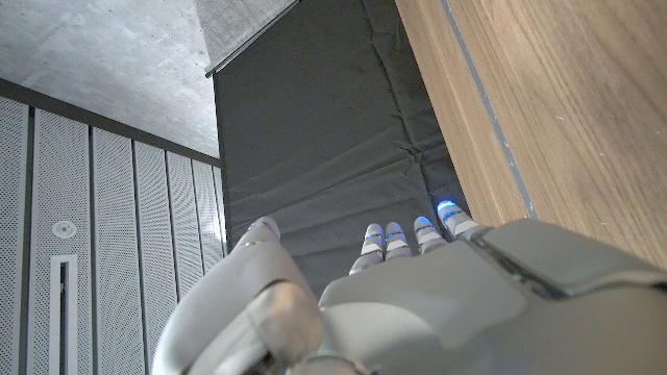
[request] Which one is more distant from the lens: the spot at pixel x=83, y=281 or the spot at pixel x=180, y=246?
[reply] the spot at pixel x=180, y=246
[request] How much is the distance from the spot at pixel x=321, y=201 to the spot at pixel x=83, y=281?
[reply] approx. 1144 mm
[request] Relative to the spot at pixel x=336, y=216, how far back does the spot at pixel x=114, y=155 sit?
[reply] approx. 498 mm
[request] hey which is further back, the spot at pixel x=321, y=201 or the spot at pixel x=395, y=219
[reply] the spot at pixel x=321, y=201
